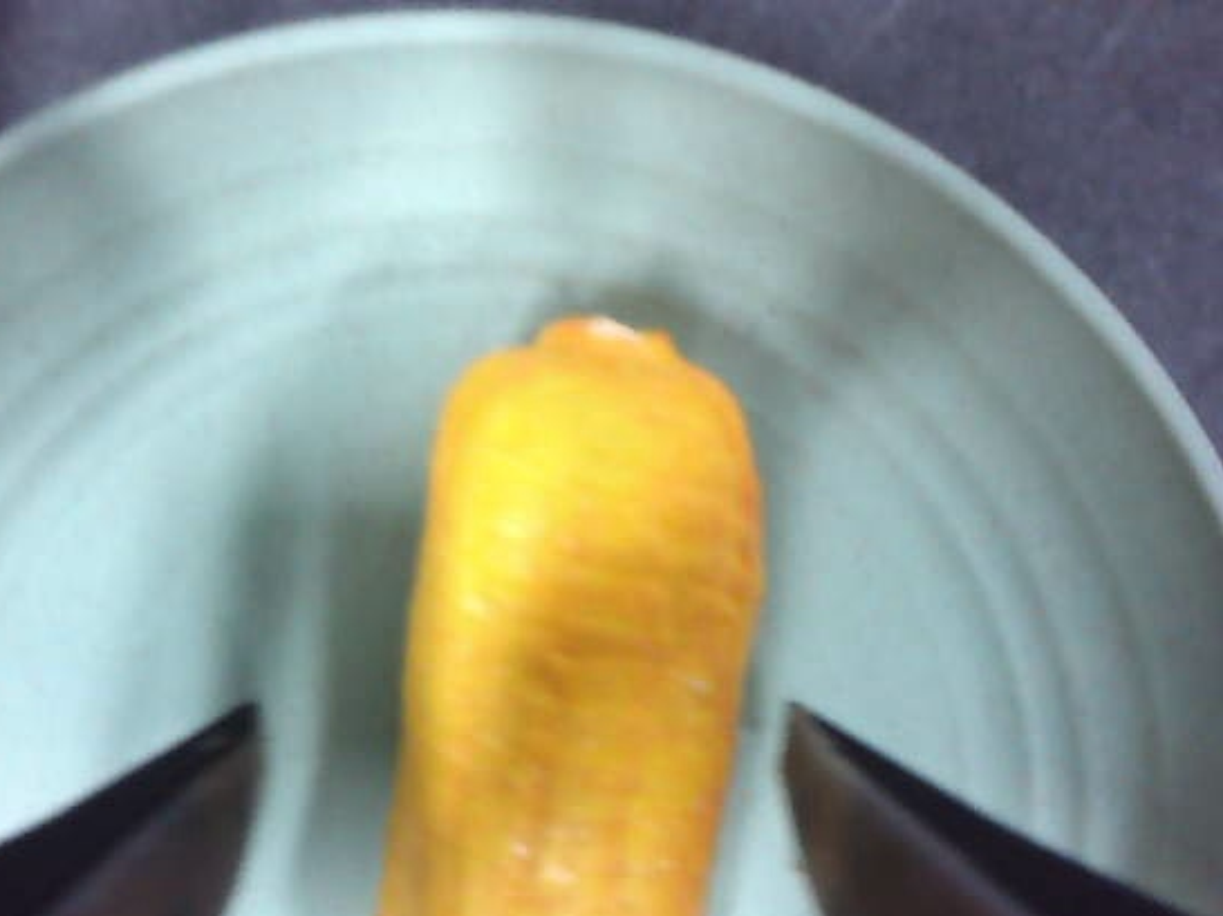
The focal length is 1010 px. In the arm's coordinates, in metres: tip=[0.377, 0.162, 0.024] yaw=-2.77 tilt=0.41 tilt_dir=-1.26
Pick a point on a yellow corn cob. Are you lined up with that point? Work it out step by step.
Yellow corn cob: at (590, 587)
Spot straight below the gripper: (525, 729)
Offset right in the image ~ 0.005 m
Offset up in the image ~ 0.019 m
Image right, in the arm's axes = (cos(yaw), sin(yaw)) = (cos(-2.77), sin(-2.77)) = (-0.932, -0.363)
Image up, in the arm's axes = (-sin(yaw), cos(yaw)) = (0.363, -0.932)
Move = offset right * image right + offset up * image up = 0.005 * (-0.932, -0.363) + 0.019 * (0.363, -0.932) = (0.002, -0.020) m
New position = tip + move = (0.377, 0.162) + (0.002, -0.020) = (0.379, 0.142) m
Distance to move = sqrt(0.002**2 + (-0.020)**2) = 0.02010 m
Lined up (within 0.02 m)? 0.02010 >= 0.02, so no
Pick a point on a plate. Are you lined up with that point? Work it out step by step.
Plate: at (122, 379)
Spot straight below the gripper: (525, 729)
Offset right in the image ~ -0.054 m
Offset up in the image ~ 0.045 m
Image right, in the arm's axes = (cos(yaw), sin(yaw)) = (cos(-2.77), sin(-2.77)) = (-0.932, -0.363)
Image up, in the arm's axes = (-sin(yaw), cos(yaw)) = (0.363, -0.932)
Move = offset right * image right + offset up * image up = -0.054 * (-0.932, -0.363) + 0.045 * (0.363, -0.932) = (0.067, -0.022) m
New position = tip + move = (0.377, 0.162) + (0.067, -0.022) = (0.444, 0.140) m
Distance to move = sqrt(0.067**2 + (-0.022)**2) = 0.071 m
Lined up (within 0.02 m)? 0.071 >= 0.02, so no
